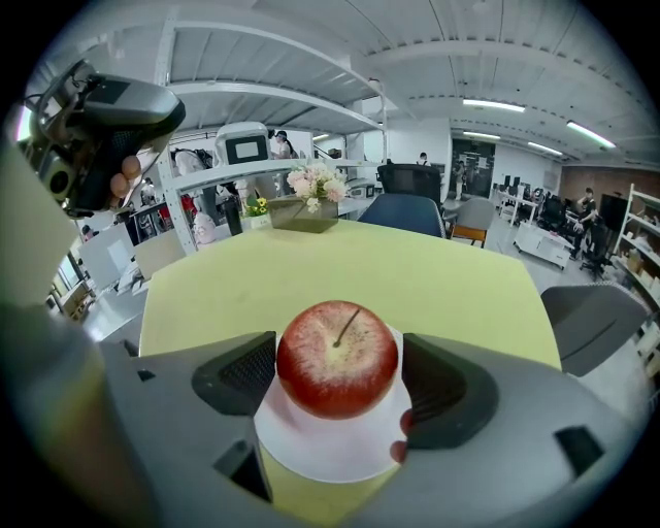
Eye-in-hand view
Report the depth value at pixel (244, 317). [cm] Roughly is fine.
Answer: Somewhere near 19 centimetres.
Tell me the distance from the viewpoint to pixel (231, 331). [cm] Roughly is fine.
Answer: 17 centimetres from the camera.
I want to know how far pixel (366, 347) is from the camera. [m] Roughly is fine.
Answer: I'd say 0.07 metres.
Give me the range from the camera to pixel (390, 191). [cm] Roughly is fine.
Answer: I'd say 111 centimetres.
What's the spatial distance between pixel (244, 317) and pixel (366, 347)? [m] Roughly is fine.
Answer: That's roughly 0.19 metres.
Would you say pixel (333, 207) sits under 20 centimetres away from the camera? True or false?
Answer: false
